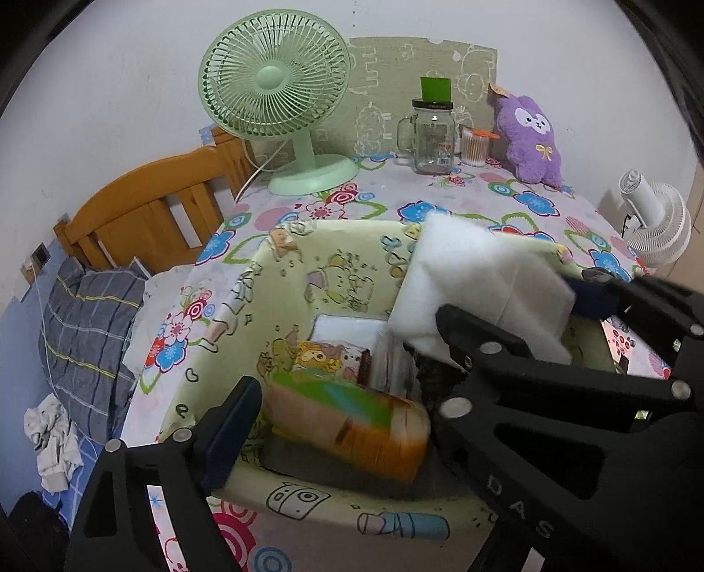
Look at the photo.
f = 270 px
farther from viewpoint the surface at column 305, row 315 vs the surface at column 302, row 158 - The surface at column 302, row 158.
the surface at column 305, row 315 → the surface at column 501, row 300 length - 14.2 centimeters.
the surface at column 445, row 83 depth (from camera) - 31.6 centimeters.
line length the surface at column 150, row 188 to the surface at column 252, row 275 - 68.8 centimeters.
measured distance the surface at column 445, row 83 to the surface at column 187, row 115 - 55.9 centimeters.
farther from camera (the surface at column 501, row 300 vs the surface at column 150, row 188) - The surface at column 150, row 188.
